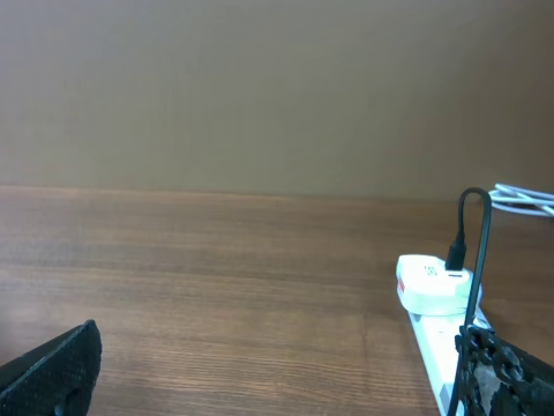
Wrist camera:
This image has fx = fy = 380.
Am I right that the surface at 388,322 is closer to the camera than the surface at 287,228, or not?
yes
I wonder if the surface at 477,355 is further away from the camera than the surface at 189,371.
no
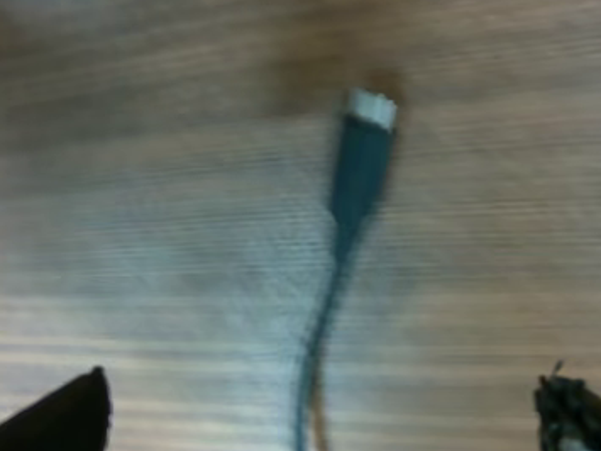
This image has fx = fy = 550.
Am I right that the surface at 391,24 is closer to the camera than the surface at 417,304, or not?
yes
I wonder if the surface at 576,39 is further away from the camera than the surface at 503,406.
no
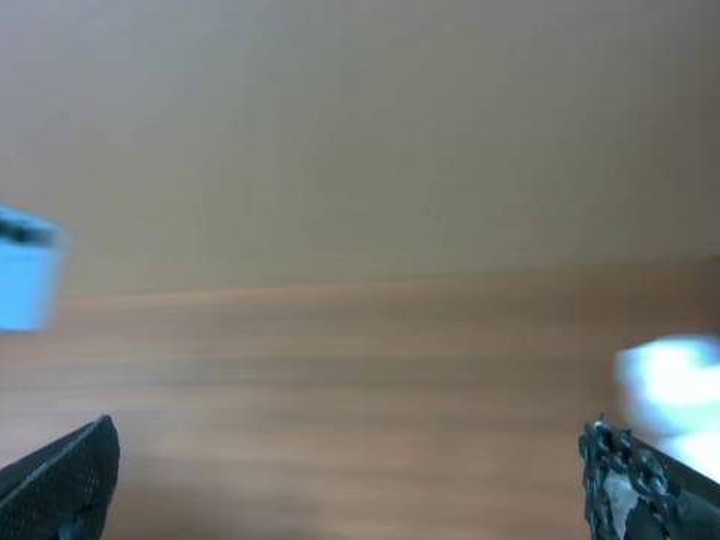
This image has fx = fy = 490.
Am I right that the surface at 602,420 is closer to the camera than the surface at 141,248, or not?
yes
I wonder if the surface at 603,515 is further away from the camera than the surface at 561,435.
no
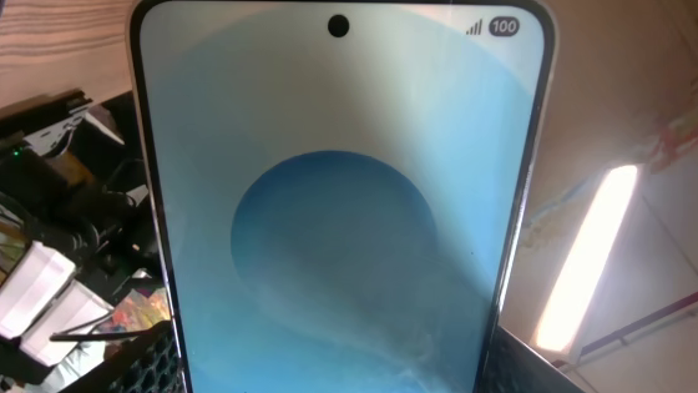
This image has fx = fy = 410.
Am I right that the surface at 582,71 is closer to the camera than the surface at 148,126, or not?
no
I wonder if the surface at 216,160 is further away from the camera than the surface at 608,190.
no
